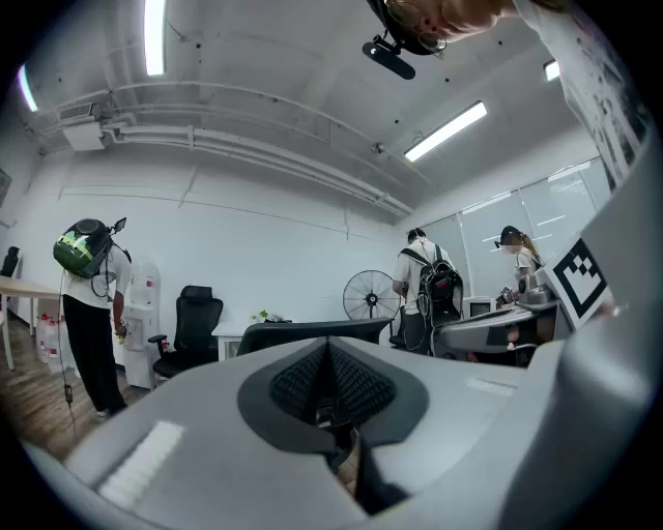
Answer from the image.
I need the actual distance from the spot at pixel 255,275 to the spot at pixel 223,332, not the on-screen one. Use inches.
35 inches
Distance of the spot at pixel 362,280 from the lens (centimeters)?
231 centimeters
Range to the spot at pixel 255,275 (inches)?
75 inches
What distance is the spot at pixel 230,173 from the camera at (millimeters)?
1981 millimeters
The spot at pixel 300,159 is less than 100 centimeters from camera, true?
No
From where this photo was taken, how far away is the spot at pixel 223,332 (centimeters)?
112 centimeters
